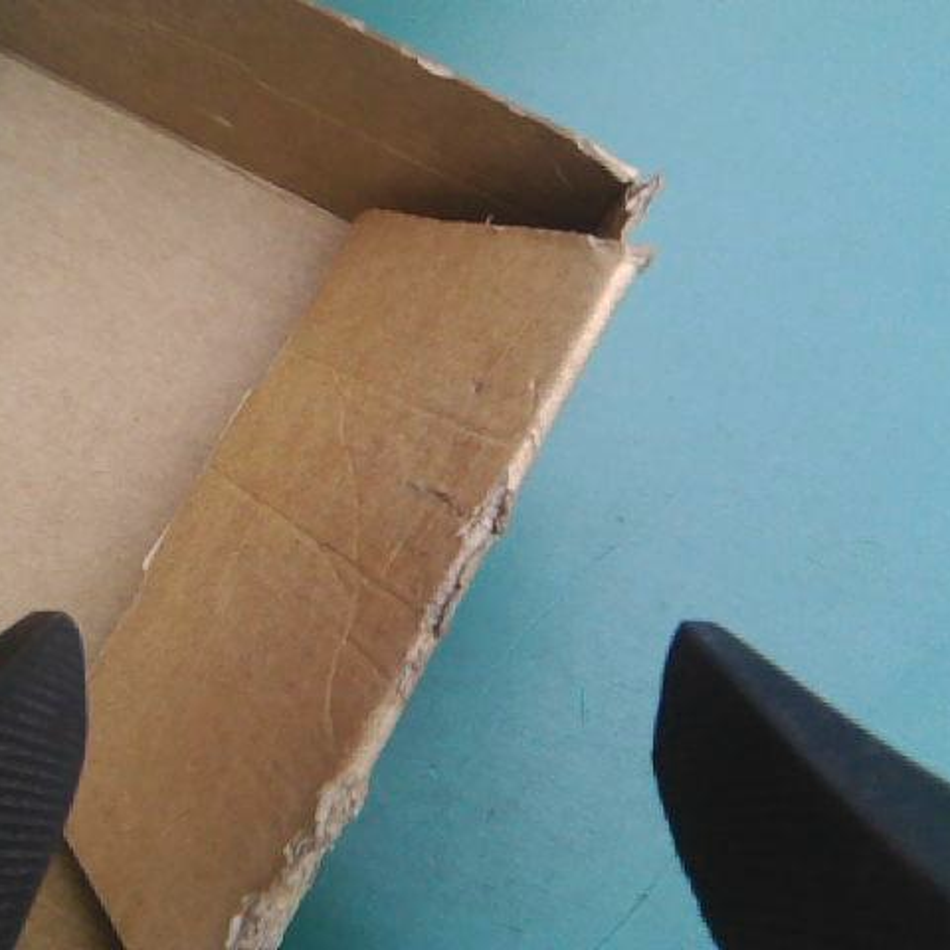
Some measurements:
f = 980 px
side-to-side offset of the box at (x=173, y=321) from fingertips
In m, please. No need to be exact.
0.06 m to the left.
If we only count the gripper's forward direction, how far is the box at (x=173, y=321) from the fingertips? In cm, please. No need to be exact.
Approximately 18 cm.
